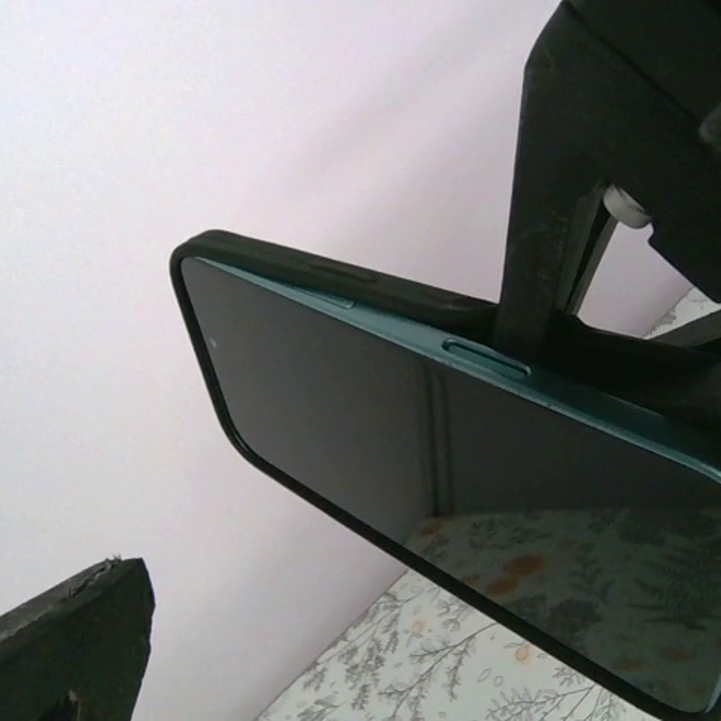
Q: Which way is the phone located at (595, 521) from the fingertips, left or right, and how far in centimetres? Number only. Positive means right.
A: +2.5
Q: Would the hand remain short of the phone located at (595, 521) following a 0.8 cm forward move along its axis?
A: yes
